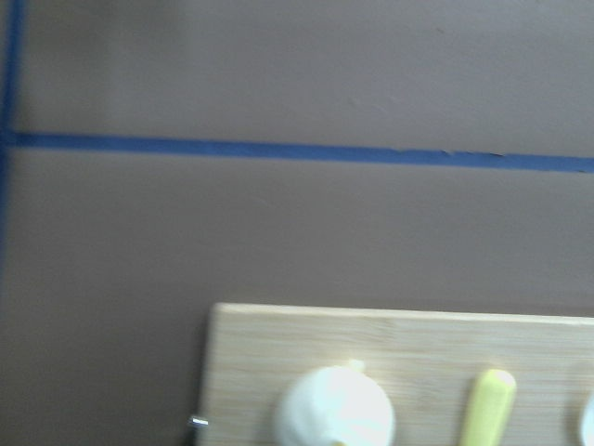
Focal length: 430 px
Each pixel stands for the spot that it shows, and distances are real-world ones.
need distance the spot at pixel <274, 361> to the spot at pixel <161, 68>
Reply in plain English.
Looks like 18.2 centimetres.
What's the distance from my viewpoint to the spot at pixel <274, 361>? Reply in plain English.
It's roughly 23.8 centimetres from the lens.
How far is the spot at pixel <203, 112> located from the spot at pixel <555, 206>? Reply in plain English.
Best guess: 22.5 centimetres.
How far off is the spot at pixel <354, 328> from whoever took this picture? Reply in plain English.
Looks like 24.1 centimetres.
depth from camera for the spot at pixel <577, 361>
Reply in plain English.
26.2 centimetres from the camera.
Estimate how far the spot at pixel <24, 187> lies from the spot at pixel <577, 361> in the physical scene. Reply in plain English.
Looks like 34.5 centimetres.
Camera distance of the spot at pixel <203, 112>? Reply in plain English.
25.7 centimetres from the camera.
camera to the spot at pixel <555, 206> distance pls
Reply in plain English.
Looks like 27.0 centimetres.
